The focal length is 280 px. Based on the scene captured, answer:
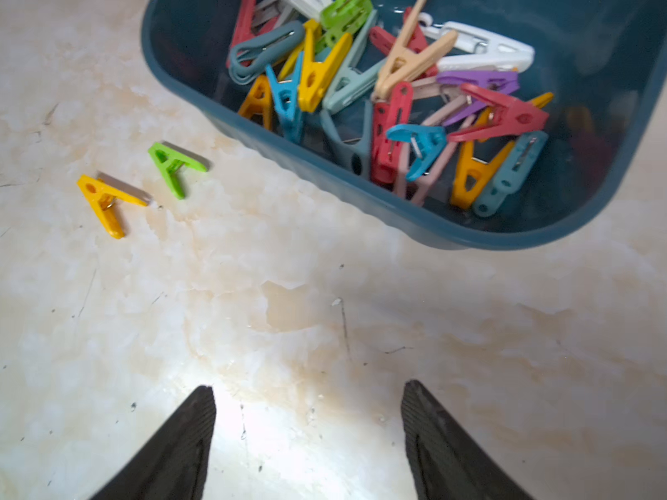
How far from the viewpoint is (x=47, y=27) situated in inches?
9.52

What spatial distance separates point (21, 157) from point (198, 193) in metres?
0.171

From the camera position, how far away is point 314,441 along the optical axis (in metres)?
0.165

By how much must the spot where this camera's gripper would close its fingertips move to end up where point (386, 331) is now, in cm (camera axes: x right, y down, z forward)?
(3.9, -0.2, 7.9)

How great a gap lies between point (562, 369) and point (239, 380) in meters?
0.185

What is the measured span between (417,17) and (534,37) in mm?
73

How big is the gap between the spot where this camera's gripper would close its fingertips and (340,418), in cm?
8.4

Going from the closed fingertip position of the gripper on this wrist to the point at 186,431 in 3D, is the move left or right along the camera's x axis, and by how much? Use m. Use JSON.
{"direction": "left", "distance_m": 0.032}

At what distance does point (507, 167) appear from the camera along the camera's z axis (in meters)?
0.164

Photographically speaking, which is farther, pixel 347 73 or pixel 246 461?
pixel 347 73

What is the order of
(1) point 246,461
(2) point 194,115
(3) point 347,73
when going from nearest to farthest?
(1) point 246,461
(3) point 347,73
(2) point 194,115

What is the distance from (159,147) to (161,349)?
5.39 inches

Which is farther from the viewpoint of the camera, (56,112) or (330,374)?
(56,112)

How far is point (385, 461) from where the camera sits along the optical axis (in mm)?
162

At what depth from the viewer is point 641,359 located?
166mm

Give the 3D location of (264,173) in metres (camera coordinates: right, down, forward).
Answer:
(-0.051, -0.052, 0.200)

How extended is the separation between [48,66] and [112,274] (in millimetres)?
206

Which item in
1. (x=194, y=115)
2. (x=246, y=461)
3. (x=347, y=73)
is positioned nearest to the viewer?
(x=246, y=461)

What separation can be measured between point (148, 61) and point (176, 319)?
0.146 metres

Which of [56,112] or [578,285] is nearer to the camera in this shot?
[578,285]

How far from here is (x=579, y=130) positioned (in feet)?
0.520

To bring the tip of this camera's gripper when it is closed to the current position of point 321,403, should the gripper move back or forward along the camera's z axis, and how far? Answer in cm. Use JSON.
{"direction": "forward", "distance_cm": 7.3}

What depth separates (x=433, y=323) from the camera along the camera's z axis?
17.5 cm

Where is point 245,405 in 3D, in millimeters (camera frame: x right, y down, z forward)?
(-55, 89, 170)

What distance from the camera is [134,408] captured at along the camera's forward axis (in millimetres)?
173

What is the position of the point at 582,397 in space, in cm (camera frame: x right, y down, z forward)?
(13.2, 7.3, 16.4)

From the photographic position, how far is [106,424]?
172mm
